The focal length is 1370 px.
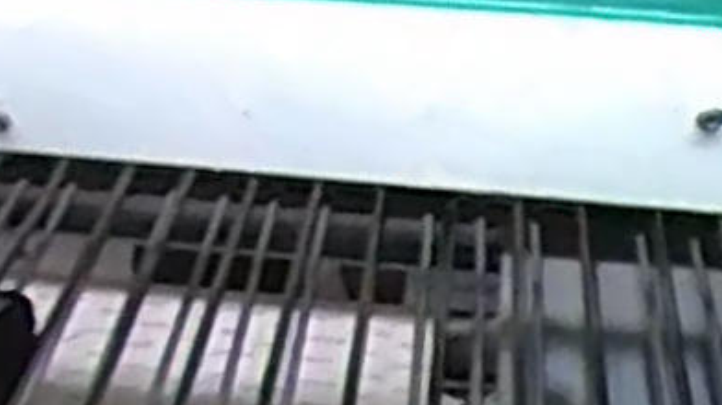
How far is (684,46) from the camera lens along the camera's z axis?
2.347 feet

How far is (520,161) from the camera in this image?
739 mm

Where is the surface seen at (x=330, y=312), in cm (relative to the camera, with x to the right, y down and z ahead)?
(-3.9, 14.2, 177.0)

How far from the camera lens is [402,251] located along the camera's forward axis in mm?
1862

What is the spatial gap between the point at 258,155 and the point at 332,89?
0.054 m

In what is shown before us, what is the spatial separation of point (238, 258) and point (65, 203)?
247mm

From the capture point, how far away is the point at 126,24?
0.785 m

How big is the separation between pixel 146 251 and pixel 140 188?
0.330 feet

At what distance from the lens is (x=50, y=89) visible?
0.757m

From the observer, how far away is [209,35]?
781mm

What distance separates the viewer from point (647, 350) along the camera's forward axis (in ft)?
5.252

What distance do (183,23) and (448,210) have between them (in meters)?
1.038

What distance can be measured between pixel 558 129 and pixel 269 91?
158mm

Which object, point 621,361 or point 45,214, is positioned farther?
point 45,214

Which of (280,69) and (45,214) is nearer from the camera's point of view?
(280,69)

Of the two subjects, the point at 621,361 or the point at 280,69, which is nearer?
the point at 280,69

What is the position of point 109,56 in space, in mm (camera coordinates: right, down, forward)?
(-141, -82, 772)

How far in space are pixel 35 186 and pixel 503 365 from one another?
66.7 centimetres

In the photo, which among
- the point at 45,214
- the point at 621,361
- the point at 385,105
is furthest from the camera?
the point at 45,214

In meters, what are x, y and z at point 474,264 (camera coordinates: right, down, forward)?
(0.153, 0.084, 1.858)

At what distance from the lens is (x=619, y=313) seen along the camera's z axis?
64.22 inches

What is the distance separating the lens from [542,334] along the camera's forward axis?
1.635 m

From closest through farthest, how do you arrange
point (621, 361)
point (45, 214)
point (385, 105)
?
point (385, 105) < point (621, 361) < point (45, 214)
